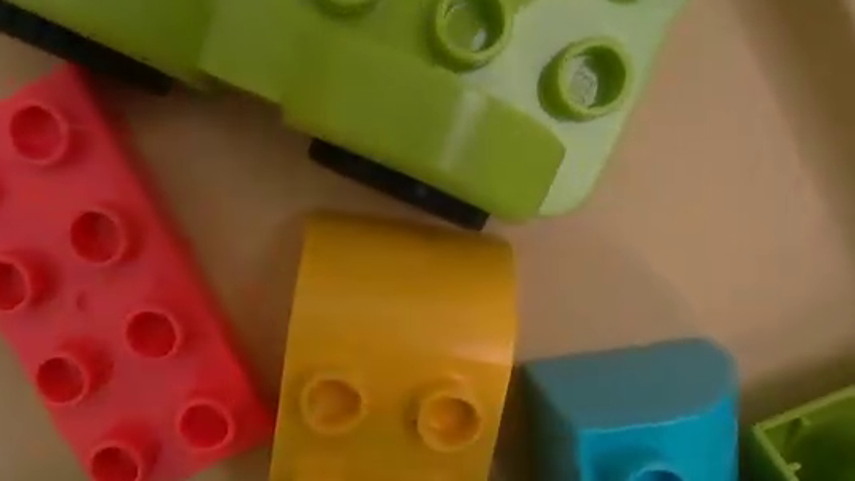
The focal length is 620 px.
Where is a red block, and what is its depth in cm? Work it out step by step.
Location: (93, 285)
Endpoints: (10, 345), (180, 238)
Size in pixels = sqrt((180 - 10)^2 + (345 - 238)^2) = 201 px
Actual size ≈ 3.2 cm
Depth = focal length * actual size / size in pixels = 620 * 3.2 / 201 = 9.9 cm
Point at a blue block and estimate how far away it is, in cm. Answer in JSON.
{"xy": [648, 429], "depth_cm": 8.5}
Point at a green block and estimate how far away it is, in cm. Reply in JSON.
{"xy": [316, 45], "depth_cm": 7.5}
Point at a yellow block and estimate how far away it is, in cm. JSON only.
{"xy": [394, 317], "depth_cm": 8.6}
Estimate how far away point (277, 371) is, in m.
0.108
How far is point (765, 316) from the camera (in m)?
0.104
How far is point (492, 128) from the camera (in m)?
0.074
